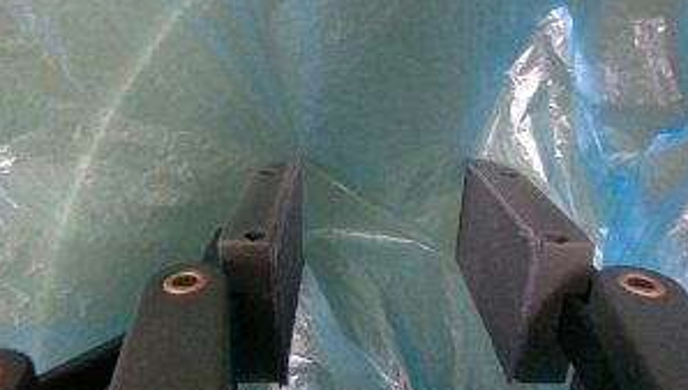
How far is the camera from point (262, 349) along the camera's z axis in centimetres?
8.0

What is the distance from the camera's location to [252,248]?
0.243 ft

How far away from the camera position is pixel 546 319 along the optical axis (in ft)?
0.254

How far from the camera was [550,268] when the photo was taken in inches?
2.94

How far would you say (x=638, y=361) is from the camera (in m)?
0.055

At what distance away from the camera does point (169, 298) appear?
2.62 inches

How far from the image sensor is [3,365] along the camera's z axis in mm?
55

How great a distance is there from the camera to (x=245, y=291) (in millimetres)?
76

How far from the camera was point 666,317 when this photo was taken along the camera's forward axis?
6.2 cm
